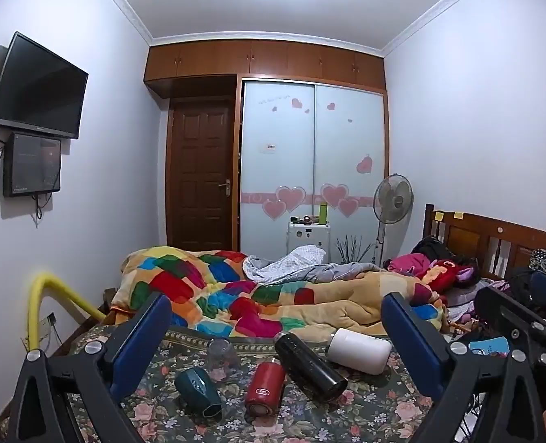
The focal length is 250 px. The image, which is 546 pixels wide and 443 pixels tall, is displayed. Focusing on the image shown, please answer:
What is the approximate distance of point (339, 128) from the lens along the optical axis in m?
2.267

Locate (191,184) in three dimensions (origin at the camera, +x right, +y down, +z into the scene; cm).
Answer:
(-96.1, -44.1, 284.3)

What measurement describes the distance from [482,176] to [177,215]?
3.001 metres

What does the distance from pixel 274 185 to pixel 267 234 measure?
46.6 centimetres

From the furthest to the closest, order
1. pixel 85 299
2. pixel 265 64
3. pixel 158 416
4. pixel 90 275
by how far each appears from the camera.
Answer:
pixel 265 64 → pixel 90 275 → pixel 85 299 → pixel 158 416

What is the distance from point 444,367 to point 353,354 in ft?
1.526

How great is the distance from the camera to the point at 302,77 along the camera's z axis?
84.30 inches

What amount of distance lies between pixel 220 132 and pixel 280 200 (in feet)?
3.850

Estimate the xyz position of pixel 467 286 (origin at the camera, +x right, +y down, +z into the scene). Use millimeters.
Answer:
(1029, 340, 1001)

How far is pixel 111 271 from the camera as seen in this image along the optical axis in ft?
5.552

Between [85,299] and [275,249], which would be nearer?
[85,299]

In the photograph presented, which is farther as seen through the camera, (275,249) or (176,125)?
(176,125)

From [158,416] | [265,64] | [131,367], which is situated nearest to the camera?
[131,367]

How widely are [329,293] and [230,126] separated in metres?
2.410

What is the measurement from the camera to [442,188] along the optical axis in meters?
1.506

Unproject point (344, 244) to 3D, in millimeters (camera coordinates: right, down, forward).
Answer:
(701, 222, 2407)

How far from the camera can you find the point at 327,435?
0.994 feet

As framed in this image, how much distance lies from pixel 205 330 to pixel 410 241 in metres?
1.880

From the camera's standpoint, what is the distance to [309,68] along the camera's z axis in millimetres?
2136

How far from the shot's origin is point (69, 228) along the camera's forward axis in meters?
1.170

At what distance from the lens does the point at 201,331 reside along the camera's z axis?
28.24 inches

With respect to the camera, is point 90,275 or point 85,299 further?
point 90,275

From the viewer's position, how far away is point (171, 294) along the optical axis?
82.5 cm
